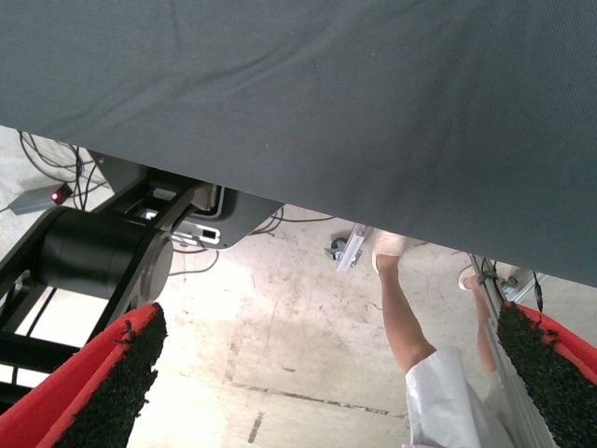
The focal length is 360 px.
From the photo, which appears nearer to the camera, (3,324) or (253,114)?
(253,114)

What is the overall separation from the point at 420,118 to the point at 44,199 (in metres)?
1.466

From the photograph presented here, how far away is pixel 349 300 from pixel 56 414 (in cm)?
156.6

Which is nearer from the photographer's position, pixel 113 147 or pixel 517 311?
pixel 517 311

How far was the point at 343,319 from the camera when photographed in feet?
5.501

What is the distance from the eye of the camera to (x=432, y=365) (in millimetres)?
813

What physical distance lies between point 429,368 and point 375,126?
0.753m

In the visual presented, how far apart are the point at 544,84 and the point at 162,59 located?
20.0 centimetres

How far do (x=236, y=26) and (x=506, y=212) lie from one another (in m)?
0.198

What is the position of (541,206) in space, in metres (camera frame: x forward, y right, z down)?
(0.229, 0.154, -0.016)

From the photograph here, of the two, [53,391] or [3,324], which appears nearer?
[53,391]

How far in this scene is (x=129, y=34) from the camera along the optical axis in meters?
0.186

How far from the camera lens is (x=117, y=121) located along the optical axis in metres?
0.219

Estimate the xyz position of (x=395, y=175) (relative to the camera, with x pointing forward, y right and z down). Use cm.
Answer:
(22.5, 5.9, -3.5)

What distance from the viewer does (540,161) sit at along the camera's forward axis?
20.9cm

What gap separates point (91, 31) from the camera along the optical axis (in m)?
0.187

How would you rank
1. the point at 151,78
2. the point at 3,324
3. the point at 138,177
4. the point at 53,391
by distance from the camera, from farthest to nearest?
the point at 138,177
the point at 3,324
the point at 151,78
the point at 53,391

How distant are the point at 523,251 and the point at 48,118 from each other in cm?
32.9

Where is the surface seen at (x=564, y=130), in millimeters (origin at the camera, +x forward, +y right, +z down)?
(196, 145, -56)

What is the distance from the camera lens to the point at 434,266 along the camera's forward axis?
1430 mm

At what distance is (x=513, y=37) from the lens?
0.559ft

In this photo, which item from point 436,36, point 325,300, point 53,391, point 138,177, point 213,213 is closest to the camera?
point 53,391

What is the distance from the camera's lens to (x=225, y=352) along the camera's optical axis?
1957mm
